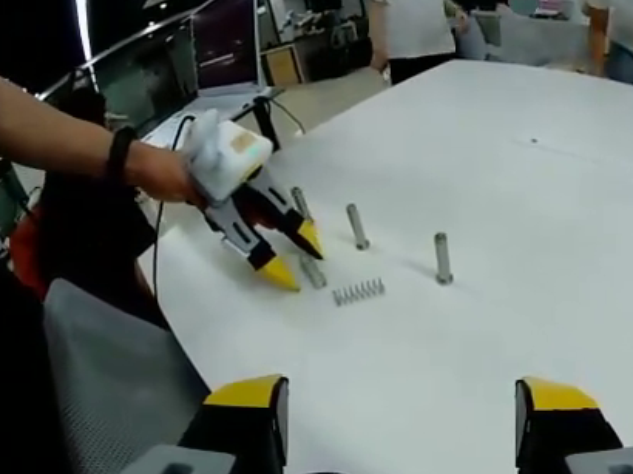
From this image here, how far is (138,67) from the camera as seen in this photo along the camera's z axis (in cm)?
474.8

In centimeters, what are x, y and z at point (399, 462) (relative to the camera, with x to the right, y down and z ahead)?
(5.0, 16.4, 19.1)

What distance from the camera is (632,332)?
17.3 centimetres

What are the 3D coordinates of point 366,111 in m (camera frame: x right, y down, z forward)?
(0.112, -0.306, 0.753)

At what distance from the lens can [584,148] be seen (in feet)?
1.275

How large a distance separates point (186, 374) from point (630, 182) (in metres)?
0.635

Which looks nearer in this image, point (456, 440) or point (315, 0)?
point (456, 440)

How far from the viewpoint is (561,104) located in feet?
1.748

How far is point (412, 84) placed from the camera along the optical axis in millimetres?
866

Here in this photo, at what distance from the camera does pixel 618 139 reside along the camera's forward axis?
1.243ft

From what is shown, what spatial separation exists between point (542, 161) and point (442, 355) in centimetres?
35.4

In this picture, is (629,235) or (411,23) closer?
(629,235)

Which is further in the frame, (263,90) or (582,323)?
(263,90)

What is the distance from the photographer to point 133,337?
1.060 ft

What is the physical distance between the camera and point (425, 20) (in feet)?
3.634

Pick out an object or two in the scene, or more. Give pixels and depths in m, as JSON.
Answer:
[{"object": "table", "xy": [551, 266], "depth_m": 0.263}, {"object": "pins", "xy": [442, 260], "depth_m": 0.283}]

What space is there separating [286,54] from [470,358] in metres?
5.371

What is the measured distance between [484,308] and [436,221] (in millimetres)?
139
